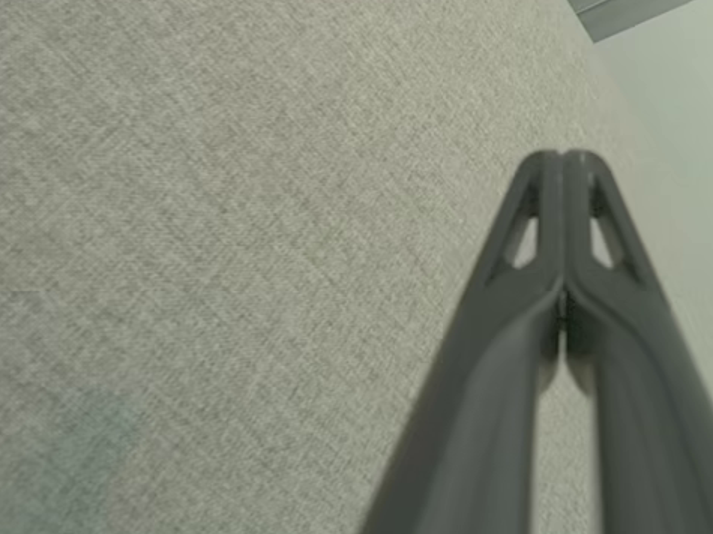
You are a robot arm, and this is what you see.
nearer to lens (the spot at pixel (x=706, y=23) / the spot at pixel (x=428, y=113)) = The spot at pixel (x=428, y=113).
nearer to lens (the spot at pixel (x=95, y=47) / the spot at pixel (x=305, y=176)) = The spot at pixel (x=95, y=47).
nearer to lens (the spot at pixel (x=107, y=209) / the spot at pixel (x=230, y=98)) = The spot at pixel (x=107, y=209).
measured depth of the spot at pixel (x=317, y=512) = 19.5 centimeters.
